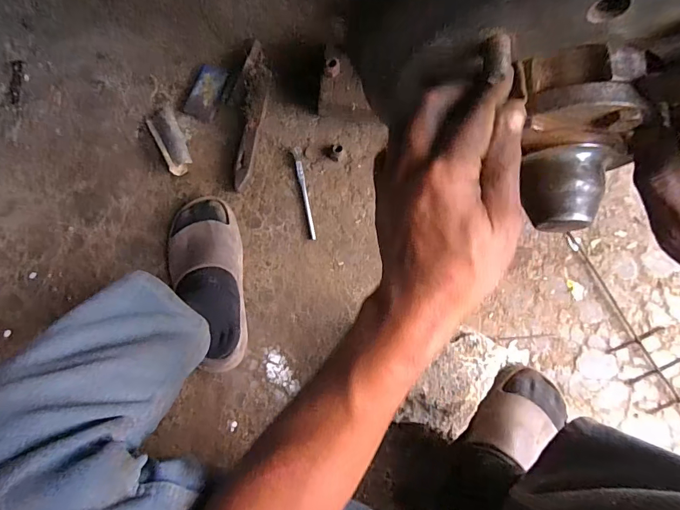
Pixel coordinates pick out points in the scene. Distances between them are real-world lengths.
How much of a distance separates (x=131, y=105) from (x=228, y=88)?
0.184 meters

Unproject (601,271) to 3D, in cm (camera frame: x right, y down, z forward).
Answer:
(41.3, 2.6, 69.2)

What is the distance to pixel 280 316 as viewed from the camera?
679 millimetres

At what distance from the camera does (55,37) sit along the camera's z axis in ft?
2.302

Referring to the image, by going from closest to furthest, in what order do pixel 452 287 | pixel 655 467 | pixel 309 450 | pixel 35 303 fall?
1. pixel 452 287
2. pixel 309 450
3. pixel 655 467
4. pixel 35 303

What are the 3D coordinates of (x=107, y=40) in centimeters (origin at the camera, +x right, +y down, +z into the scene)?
(-44.1, -40.6, 72.6)

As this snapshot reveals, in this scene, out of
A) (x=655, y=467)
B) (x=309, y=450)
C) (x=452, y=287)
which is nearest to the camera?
(x=452, y=287)

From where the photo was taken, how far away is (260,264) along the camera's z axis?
691mm

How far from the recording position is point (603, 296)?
0.685 meters

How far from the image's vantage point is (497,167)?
0.235 metres

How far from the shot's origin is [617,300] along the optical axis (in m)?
0.682

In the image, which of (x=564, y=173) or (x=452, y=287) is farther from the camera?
(x=564, y=173)

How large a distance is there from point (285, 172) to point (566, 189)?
516mm

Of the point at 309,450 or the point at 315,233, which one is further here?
the point at 315,233

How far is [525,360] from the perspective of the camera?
0.665m

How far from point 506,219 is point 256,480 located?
0.228m

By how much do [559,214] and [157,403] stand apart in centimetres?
34.1

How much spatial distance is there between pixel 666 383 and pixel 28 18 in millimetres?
1190

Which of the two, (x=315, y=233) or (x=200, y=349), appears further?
(x=315, y=233)

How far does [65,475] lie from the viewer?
8.85 inches

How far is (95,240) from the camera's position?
0.689 m

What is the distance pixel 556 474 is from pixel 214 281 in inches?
18.87

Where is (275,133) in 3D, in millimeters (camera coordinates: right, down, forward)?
(-118, -216, 715)
